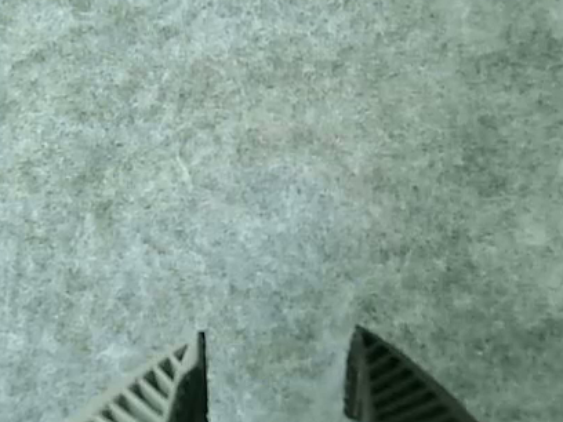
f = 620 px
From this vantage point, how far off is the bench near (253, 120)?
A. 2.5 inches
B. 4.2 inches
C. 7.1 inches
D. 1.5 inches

C.

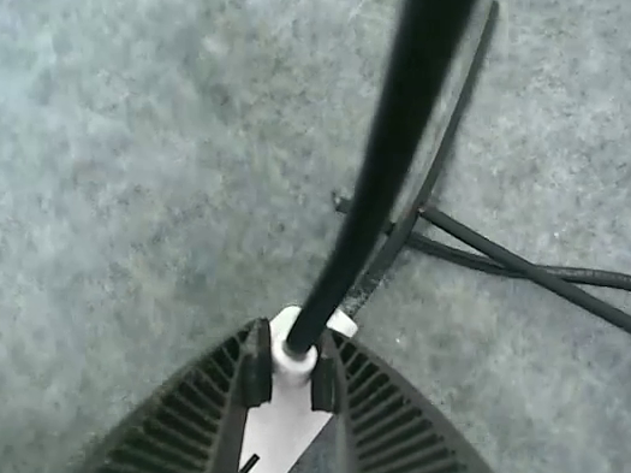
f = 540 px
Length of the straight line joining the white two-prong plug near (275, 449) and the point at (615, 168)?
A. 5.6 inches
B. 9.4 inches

A.

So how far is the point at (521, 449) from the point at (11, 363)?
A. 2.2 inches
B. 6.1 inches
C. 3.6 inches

B.

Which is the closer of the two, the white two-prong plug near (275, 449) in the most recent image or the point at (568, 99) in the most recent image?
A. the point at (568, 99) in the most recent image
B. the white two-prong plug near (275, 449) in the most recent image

B.

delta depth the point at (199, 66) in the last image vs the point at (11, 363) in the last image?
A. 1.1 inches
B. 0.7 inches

A.

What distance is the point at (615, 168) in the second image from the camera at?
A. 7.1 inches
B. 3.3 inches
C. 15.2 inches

A.

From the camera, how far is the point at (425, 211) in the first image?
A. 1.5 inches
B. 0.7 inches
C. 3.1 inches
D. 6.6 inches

D.

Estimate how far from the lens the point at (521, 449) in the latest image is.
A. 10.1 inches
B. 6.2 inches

B.

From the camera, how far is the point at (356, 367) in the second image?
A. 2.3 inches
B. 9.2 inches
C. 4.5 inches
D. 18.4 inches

C.

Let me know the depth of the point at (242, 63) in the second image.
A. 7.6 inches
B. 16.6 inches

A.

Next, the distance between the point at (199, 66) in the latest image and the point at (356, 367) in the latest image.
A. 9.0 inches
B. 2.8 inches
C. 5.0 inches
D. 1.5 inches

C.

